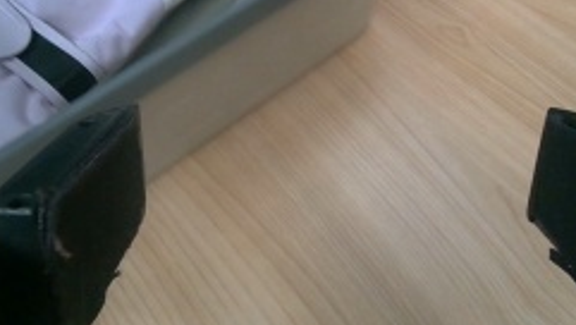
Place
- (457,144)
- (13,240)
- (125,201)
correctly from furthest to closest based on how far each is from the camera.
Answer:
(457,144)
(125,201)
(13,240)

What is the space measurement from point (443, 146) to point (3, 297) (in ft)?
0.758

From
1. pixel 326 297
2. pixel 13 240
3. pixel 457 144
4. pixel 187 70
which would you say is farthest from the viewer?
pixel 457 144

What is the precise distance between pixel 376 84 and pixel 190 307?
149mm

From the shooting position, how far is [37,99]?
218 mm

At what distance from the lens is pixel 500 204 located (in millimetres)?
251

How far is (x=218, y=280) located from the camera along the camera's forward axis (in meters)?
0.245

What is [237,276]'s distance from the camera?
24.5 cm

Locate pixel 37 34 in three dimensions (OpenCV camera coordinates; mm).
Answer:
(-111, -56, 224)

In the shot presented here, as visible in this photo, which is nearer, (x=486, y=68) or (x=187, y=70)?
(x=187, y=70)

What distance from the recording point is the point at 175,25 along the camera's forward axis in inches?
10.56

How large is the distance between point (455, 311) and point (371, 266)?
0.040 metres

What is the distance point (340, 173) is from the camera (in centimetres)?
26.4

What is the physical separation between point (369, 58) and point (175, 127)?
0.393ft

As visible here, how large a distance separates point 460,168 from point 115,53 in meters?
0.175

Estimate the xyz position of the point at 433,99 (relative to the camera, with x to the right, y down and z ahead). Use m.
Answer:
(0.079, -0.034, 0.279)

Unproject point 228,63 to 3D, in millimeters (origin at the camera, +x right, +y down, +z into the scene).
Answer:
(-27, -44, 229)

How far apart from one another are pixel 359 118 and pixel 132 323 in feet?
0.488

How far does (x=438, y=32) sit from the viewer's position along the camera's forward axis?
0.298 m

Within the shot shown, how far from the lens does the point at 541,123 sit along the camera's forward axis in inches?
10.53

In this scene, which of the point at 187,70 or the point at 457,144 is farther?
the point at 457,144

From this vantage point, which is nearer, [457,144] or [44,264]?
[44,264]

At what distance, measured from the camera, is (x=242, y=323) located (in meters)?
0.236
